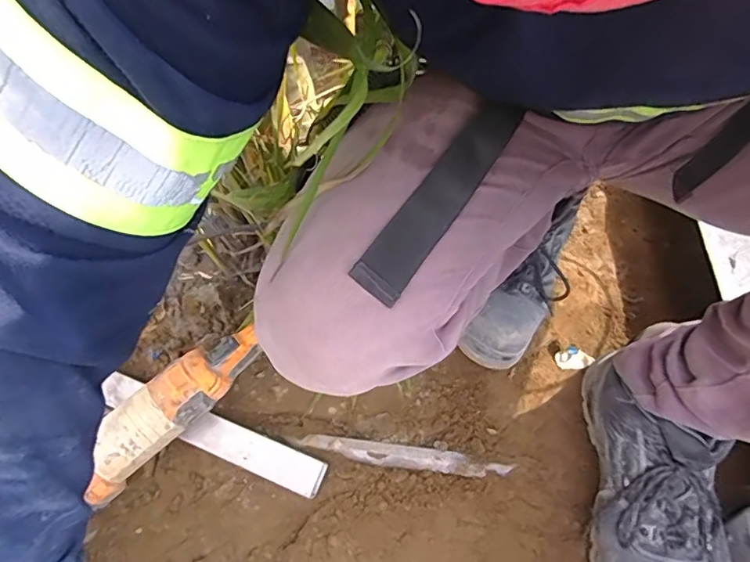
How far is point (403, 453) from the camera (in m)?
0.557
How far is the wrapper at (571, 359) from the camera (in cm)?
61.2
